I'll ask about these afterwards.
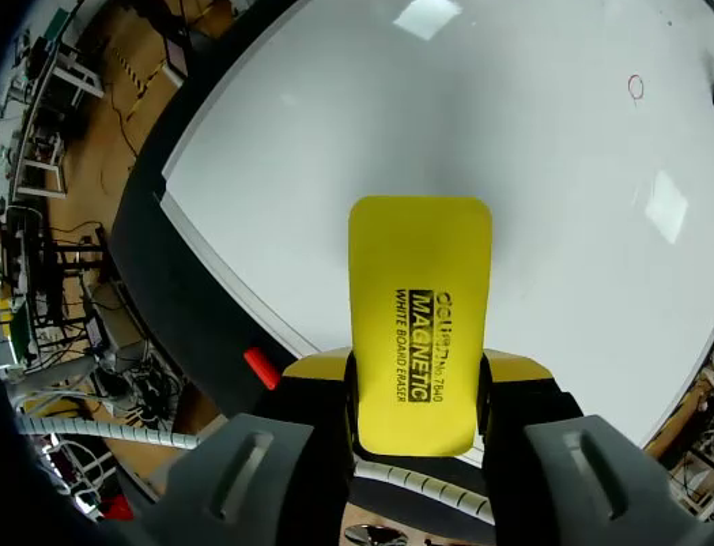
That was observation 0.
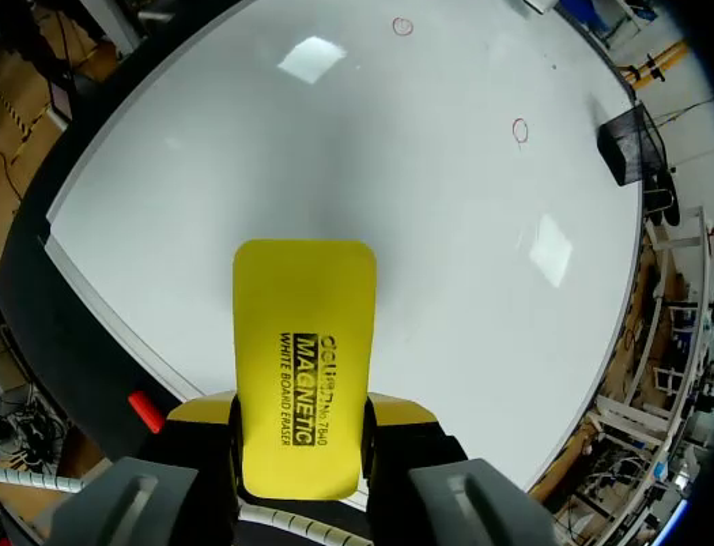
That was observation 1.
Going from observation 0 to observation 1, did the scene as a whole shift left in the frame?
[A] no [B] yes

B

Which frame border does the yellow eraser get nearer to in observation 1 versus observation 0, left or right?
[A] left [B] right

A

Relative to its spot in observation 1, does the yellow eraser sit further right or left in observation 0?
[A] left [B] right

B

